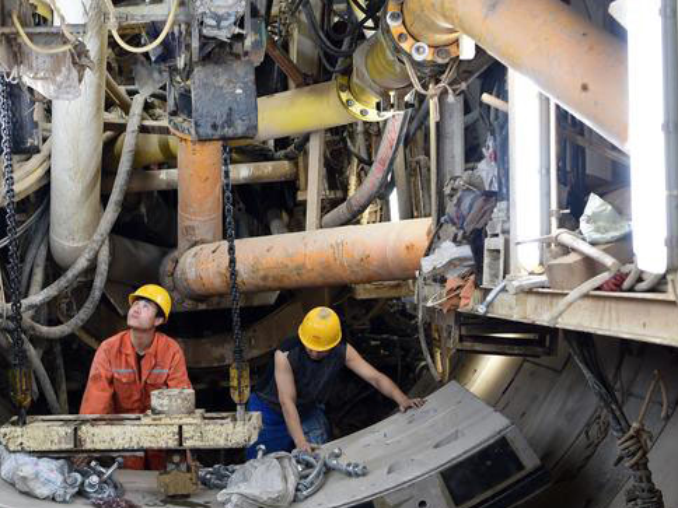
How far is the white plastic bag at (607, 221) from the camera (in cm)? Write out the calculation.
Endpoints: (585, 204), (628, 235)
True size ≈ 17.5 cm
Size in the image = √((628 − 585)² + (235 − 204)²) = 53 px
Focal length ≈ 1050 px
Distance = focal length × true size / size in the image = 1050 × 17.5 / 53 = 346.7 cm
